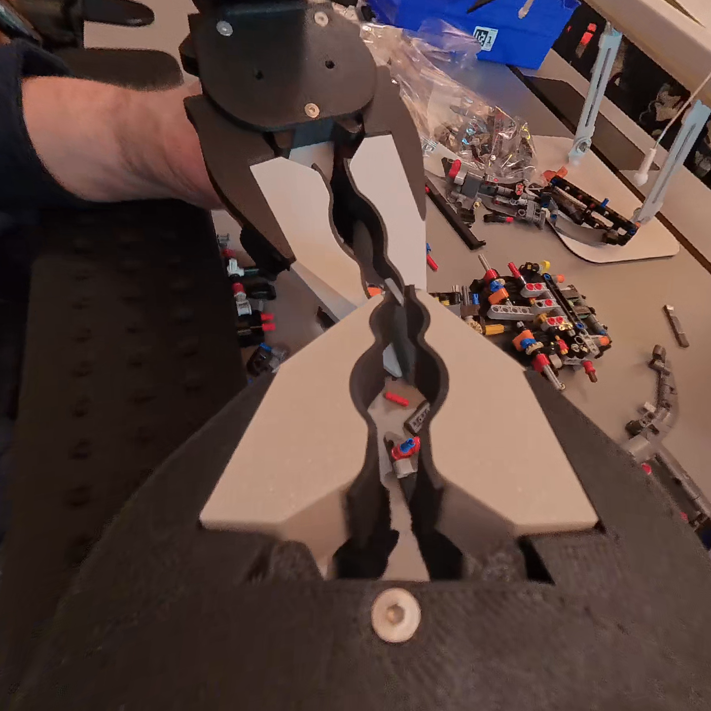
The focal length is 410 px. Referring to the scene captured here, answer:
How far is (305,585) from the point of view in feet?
0.181

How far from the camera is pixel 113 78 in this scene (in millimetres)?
376

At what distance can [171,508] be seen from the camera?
0.232 feet

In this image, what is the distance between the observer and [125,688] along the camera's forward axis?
0.161 ft

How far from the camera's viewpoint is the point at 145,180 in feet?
0.794

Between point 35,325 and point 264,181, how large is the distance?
0.510 ft

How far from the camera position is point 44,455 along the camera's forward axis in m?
0.200

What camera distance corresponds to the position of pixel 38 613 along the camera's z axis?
0.562 ft

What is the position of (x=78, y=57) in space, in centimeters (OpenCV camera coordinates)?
(-24.0, -26.9, 37.9)

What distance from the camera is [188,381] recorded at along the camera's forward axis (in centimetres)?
22.7

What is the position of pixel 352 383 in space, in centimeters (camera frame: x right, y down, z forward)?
(0.1, 0.5, 9.2)

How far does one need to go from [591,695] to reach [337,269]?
5.68 inches

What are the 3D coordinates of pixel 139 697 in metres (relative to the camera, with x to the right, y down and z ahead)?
(-0.022, 0.035, 0.048)

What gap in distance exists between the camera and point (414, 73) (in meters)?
0.424
